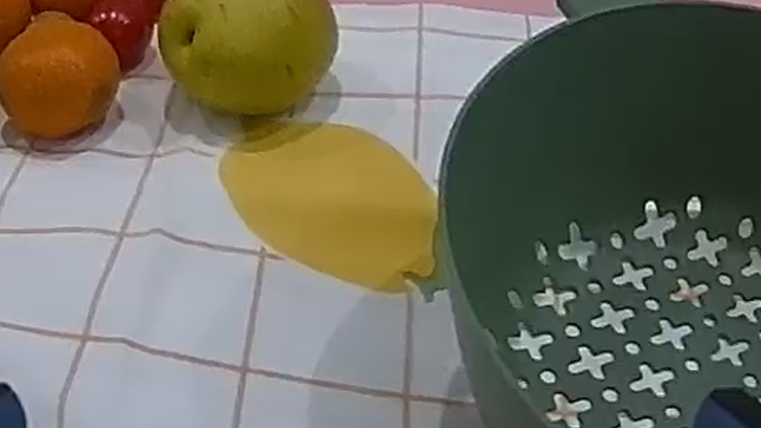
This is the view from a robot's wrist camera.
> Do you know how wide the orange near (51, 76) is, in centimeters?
4.7 centimeters.
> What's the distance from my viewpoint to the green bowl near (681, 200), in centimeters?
35.3 centimeters.
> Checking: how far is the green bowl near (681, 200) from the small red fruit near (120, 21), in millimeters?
227 millimeters.
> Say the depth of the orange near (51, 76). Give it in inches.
14.4 inches.
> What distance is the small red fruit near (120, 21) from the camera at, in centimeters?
40.6 centimeters.
